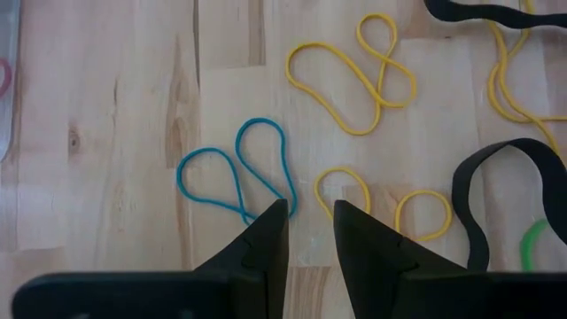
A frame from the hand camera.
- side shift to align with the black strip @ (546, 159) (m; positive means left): -0.148
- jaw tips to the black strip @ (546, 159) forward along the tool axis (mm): 67
